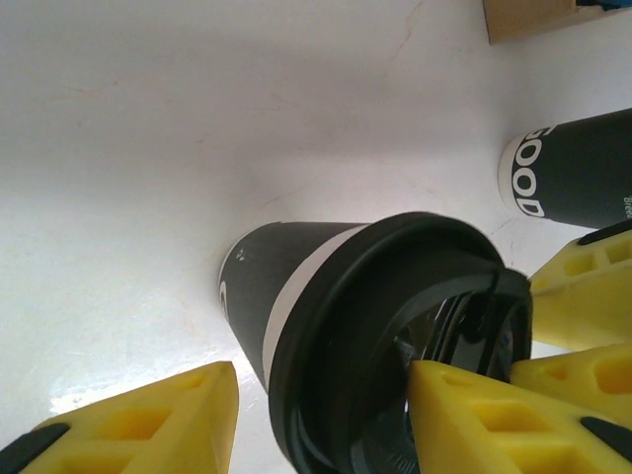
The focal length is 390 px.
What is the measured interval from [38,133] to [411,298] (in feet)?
0.528

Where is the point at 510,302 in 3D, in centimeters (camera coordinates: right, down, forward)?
(5.3, 1.8, 10.7)

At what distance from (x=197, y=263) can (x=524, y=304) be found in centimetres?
14.4

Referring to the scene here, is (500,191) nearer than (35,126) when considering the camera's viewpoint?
No

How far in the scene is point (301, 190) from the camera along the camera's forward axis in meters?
0.214

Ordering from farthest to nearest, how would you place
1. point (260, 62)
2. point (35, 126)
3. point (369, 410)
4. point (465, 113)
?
point (465, 113) → point (260, 62) → point (35, 126) → point (369, 410)

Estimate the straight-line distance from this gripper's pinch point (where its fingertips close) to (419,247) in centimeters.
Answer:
4.3

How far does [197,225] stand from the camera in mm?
190

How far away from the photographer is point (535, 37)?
0.288 metres

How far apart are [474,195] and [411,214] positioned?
190mm

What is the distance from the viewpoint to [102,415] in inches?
2.62

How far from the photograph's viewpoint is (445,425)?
0.223ft

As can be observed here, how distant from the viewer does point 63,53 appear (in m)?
0.157

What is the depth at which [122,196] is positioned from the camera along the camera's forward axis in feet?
0.569

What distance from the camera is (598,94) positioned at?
33.4 cm

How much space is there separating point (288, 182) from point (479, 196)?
0.150 m

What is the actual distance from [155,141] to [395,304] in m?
0.140

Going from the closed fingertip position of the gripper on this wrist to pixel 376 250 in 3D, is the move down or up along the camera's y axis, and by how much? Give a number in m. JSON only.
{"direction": "up", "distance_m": 0.031}

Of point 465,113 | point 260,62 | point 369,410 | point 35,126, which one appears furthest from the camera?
point 465,113

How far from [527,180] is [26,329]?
0.967ft

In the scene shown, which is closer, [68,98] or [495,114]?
[68,98]

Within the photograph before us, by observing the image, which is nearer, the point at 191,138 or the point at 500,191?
the point at 191,138

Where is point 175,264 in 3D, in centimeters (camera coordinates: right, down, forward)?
(-6.8, 1.3, 18.7)

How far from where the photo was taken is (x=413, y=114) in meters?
0.243

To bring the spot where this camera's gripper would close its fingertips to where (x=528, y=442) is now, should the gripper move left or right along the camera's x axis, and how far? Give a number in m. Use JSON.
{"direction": "right", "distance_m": 0.031}

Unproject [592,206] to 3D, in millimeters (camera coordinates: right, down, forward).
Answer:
(164, -18, 228)

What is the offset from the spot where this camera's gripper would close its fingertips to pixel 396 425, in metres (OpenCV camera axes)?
(0.018, 0.012, 0.003)
